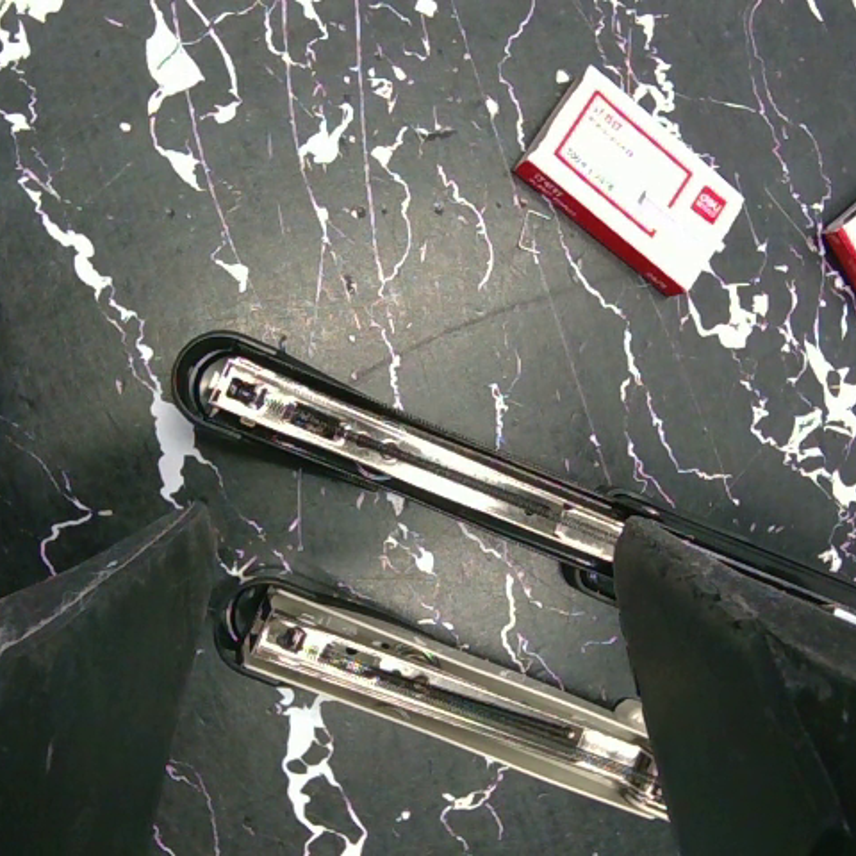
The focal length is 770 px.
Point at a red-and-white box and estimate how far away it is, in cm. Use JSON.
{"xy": [609, 164], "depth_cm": 24.3}
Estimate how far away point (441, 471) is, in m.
0.229
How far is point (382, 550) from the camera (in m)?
0.241
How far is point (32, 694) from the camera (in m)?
0.083
